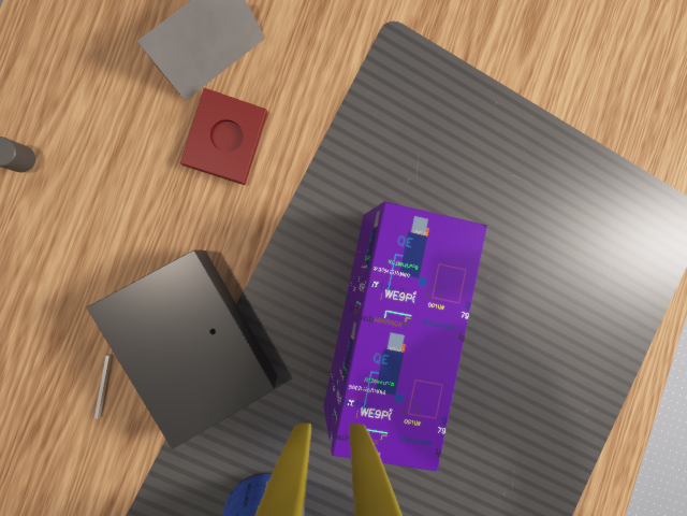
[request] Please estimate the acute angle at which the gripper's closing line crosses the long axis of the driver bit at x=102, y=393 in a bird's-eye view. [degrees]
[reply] approx. 81°
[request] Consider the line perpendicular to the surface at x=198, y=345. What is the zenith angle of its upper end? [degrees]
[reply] approx. 0°
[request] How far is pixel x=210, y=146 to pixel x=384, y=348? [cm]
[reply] approx. 21 centimeters
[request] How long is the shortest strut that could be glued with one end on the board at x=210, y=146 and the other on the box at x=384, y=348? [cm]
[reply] approx. 10 centimeters
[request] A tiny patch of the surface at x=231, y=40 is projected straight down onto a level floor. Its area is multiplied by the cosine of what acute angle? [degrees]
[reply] approx. 50°
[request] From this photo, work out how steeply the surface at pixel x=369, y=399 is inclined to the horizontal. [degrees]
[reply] approx. 0°
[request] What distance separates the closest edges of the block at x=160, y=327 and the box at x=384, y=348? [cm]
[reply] approx. 4 centimeters
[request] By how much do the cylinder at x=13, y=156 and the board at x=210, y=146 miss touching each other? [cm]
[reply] approx. 11 centimeters
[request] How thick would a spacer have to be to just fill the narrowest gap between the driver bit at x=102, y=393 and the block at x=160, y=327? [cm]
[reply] approx. 2 centimeters
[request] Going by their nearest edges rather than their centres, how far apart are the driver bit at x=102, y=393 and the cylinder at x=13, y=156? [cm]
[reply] approx. 16 centimeters
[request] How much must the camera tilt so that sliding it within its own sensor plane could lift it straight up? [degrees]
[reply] approx. 83°
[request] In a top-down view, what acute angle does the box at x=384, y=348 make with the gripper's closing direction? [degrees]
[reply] approx. 79°
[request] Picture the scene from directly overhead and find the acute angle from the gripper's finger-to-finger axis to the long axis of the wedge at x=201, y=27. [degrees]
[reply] approx. 42°
